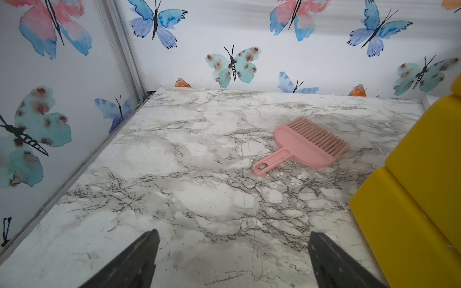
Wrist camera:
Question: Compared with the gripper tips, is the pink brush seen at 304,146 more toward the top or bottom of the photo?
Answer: top

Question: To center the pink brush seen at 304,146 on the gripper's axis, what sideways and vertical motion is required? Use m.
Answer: 0.128 meters to the right, 0.044 meters down

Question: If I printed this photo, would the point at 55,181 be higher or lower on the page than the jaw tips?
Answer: higher

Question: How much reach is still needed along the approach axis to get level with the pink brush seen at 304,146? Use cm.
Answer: 19.7 centimeters

